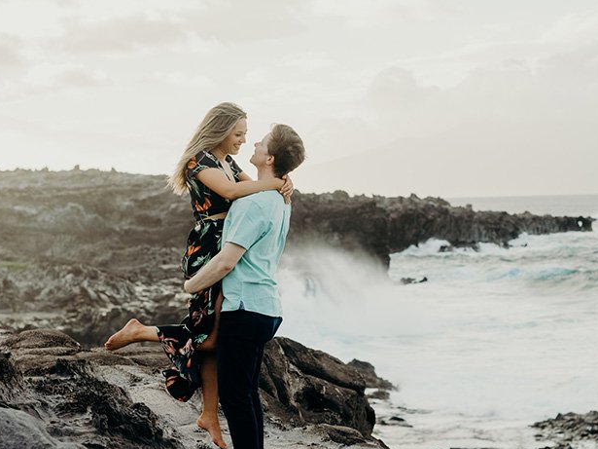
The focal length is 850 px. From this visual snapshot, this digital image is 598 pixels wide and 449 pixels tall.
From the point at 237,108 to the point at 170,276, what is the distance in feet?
63.8

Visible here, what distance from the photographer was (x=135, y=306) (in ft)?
58.5

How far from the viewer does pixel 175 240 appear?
37555mm

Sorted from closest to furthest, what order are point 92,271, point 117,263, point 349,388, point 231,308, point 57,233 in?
point 231,308 < point 349,388 < point 92,271 < point 117,263 < point 57,233

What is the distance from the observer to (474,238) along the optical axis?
54591mm

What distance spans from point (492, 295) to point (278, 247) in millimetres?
26468

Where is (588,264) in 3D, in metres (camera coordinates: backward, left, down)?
(-40.10, -14.08, 1.95)

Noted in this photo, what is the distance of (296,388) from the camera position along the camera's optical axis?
8.74 metres

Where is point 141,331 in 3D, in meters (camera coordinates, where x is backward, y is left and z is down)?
(-4.74, 0.86, 0.59)

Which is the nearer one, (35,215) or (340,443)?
(340,443)

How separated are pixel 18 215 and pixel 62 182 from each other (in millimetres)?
10409

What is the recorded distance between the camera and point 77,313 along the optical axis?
16.8m

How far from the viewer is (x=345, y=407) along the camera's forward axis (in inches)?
352

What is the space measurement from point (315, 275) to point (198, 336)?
81.5 ft

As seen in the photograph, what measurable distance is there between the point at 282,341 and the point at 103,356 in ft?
6.26

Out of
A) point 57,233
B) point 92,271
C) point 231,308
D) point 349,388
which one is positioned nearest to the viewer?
point 231,308

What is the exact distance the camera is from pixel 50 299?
59.2ft

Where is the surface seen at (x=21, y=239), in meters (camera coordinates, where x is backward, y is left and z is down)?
(-33.97, 10.70, 0.57)

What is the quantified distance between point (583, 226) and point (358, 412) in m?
67.4

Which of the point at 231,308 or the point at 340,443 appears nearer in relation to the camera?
the point at 231,308

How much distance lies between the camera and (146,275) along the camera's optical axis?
2393 centimetres

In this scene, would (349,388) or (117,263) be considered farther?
(117,263)

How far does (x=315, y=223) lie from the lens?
3966cm
